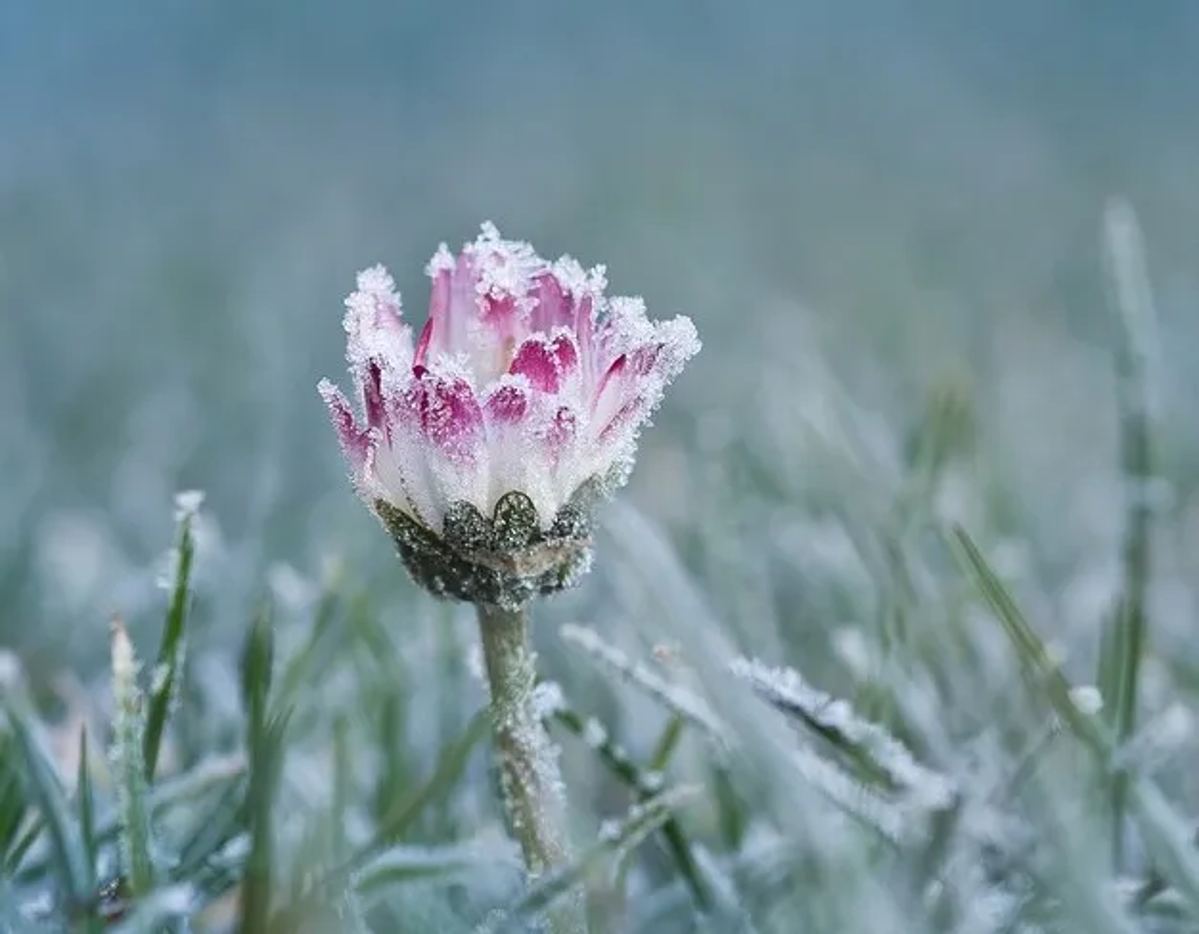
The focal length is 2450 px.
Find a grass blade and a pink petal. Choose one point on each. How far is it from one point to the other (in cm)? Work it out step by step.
Grass blade: at (1131, 477), depth ≈ 13.0 cm
Pink petal: at (433, 311), depth ≈ 11.0 cm
Difference in the image plane ≈ 3.6 cm
Depth difference = 13.0 - 11.0 = 2.0 cm
Straight-line distance = sqrt(difference in the image plane^2 + depth difference^2) = sqrt(3.6^2 + 2.0^2) = 4.1 cm
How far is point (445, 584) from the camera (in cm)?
10.4
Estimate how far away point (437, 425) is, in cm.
10.1
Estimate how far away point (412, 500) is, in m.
0.103
